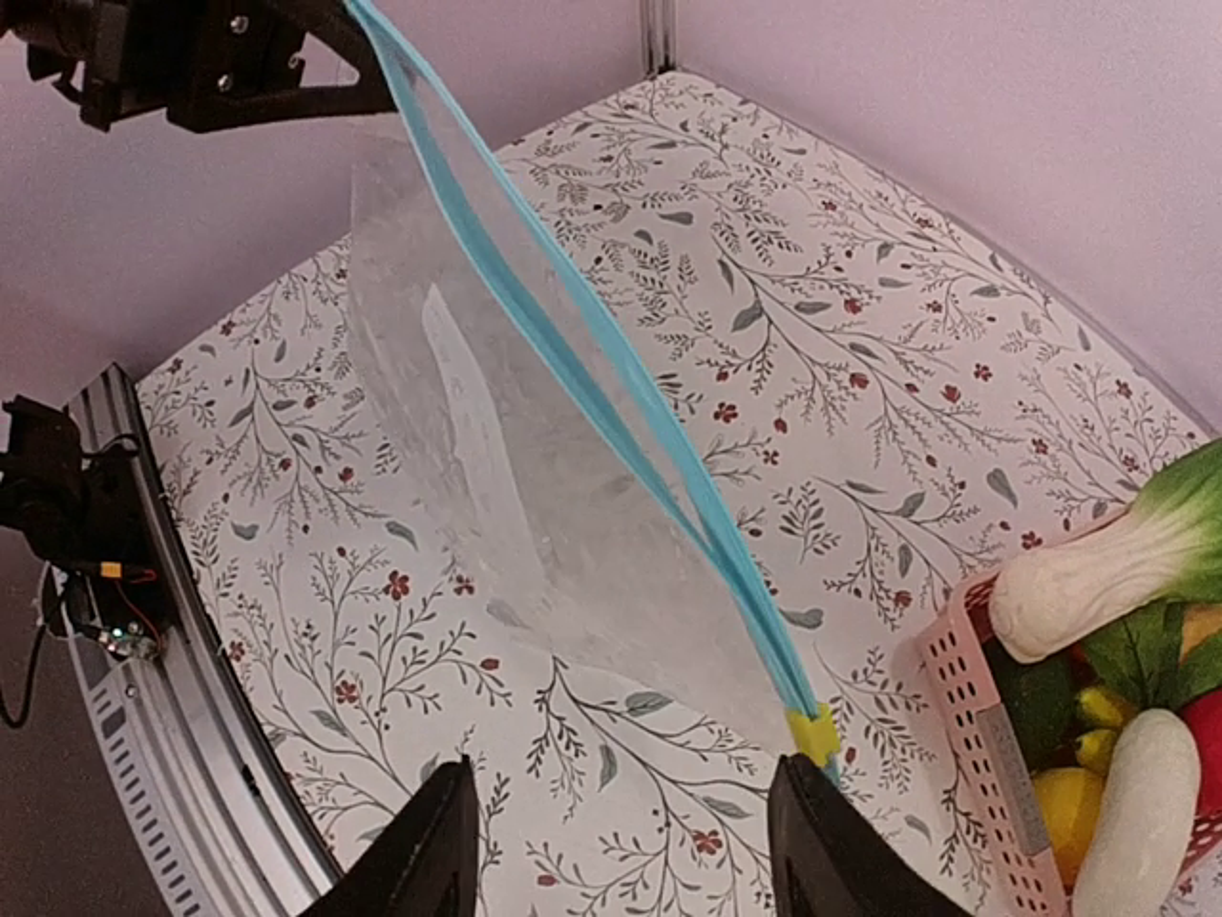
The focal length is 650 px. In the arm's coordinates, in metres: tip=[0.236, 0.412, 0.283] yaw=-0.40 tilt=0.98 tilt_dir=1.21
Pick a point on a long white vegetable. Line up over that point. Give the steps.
Long white vegetable: at (1117, 854)
Spot straight below the gripper: (657, 799)
Offset right in the image ≈ 0.214 m
Offset up in the image ≈ -0.064 m
Image right, in the arm's axes = (cos(yaw), sin(yaw)) = (cos(-0.40), sin(-0.40)) = (0.921, -0.389)
Image up, in the arm's axes = (-sin(yaw), cos(yaw)) = (0.389, 0.921)
Move = offset right × image right + offset up × image up = 0.214 × (0.921, -0.389) + (-0.064) × (0.389, 0.921) = (0.172, -0.142) m
New position = tip + move = (0.236, 0.412) + (0.172, -0.142) = (0.408, 0.270) m
Distance to move = √(0.172² + (-0.142)²) = 0.223 m
Already lined up (within 0.02 m)? 0.223 ≥ 0.02, so no
